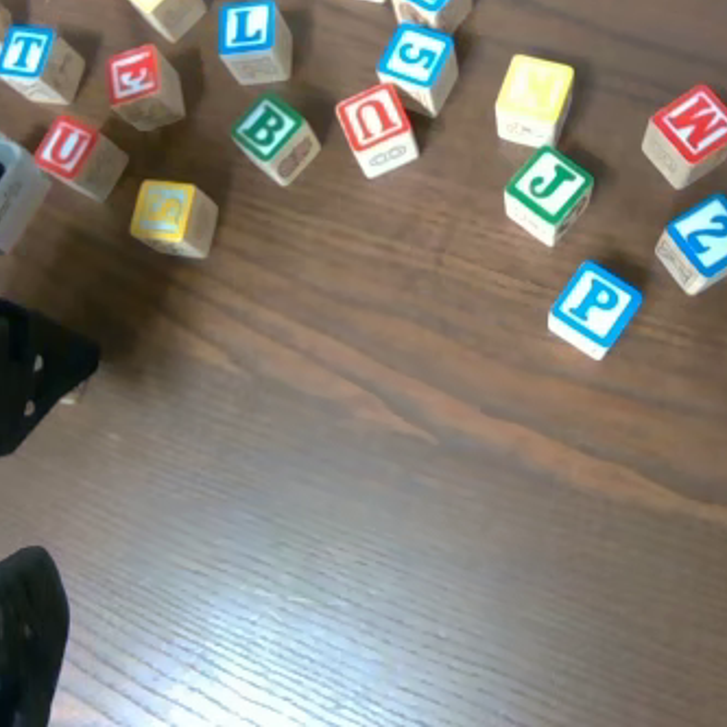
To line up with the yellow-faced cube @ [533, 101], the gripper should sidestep right.
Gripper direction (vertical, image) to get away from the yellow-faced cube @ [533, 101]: down.
